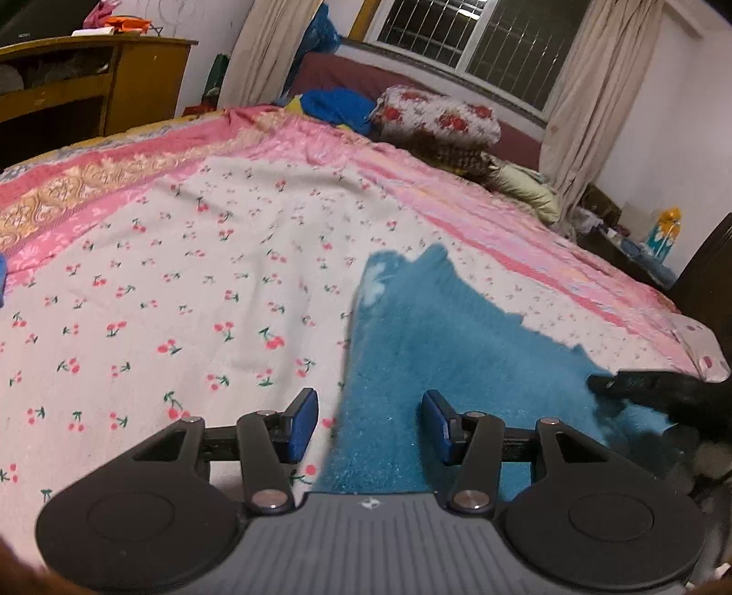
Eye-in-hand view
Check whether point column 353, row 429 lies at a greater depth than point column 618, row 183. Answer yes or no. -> no
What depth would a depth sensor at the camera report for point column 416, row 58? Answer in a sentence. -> That's 175.5 centimetres.
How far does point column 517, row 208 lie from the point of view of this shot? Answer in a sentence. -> The camera is 104.6 centimetres from point column 517, row 208.
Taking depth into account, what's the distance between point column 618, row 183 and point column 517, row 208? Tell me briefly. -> Roughly 146.6 centimetres.
